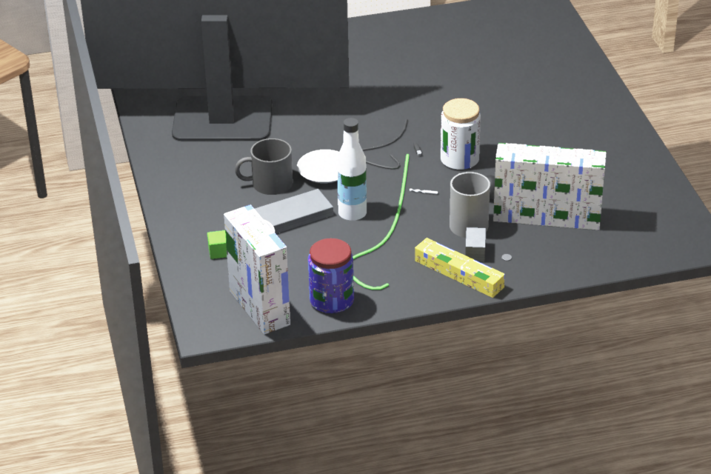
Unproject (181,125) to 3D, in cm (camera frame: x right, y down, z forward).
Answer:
(-39.2, -25.2, 408.4)

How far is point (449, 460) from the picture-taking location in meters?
4.35

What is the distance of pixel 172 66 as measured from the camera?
4.03m

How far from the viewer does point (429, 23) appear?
174.41 inches

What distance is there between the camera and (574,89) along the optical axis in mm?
4194

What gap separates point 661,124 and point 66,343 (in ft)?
6.32

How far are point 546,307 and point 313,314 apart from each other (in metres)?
1.34

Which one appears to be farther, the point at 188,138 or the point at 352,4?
the point at 352,4

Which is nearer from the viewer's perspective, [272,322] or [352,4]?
[272,322]

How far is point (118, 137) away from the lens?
5.26 m

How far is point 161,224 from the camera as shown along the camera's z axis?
3.82 metres

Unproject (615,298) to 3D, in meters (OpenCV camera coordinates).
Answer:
(0.692, 0.162, 4.813)

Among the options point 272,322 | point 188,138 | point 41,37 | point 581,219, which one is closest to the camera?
point 272,322

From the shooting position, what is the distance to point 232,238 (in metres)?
3.52

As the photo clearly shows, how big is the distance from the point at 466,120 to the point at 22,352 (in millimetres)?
1469

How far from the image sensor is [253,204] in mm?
3865

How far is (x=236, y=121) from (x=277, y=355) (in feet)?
2.62
